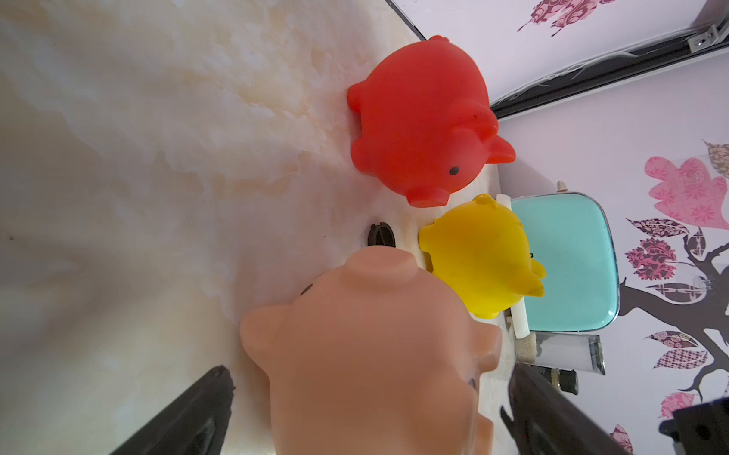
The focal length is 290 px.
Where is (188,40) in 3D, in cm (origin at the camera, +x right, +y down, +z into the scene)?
(-8.7, -8.7, 14.1)

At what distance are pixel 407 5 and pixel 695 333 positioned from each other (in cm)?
83.4

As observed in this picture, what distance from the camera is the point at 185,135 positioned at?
0.446 feet

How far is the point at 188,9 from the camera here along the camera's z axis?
14.3 centimetres

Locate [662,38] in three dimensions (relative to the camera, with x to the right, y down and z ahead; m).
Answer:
(0.642, -0.380, 0.602)

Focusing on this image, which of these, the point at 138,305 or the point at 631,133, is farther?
the point at 631,133

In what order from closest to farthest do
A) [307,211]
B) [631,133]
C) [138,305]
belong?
1. [138,305]
2. [307,211]
3. [631,133]

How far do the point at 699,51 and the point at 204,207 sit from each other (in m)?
0.929

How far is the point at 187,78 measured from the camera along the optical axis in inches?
5.49

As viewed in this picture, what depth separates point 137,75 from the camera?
0.401ft

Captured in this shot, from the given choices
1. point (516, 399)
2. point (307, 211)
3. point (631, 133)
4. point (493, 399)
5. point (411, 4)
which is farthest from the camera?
point (631, 133)

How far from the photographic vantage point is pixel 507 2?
1.433ft

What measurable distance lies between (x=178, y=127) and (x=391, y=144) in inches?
5.13

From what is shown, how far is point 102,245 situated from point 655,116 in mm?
937

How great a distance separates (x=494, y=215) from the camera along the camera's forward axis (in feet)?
0.952

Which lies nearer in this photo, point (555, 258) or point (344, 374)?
point (344, 374)

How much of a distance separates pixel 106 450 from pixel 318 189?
153 mm

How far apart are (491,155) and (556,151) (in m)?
0.659

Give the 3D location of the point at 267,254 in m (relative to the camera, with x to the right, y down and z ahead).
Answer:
(-0.055, 0.014, 0.166)

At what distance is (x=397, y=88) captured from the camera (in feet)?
0.669

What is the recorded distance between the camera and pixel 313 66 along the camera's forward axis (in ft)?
0.702

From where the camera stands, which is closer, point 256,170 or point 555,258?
point 256,170

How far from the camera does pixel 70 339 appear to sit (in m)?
0.100
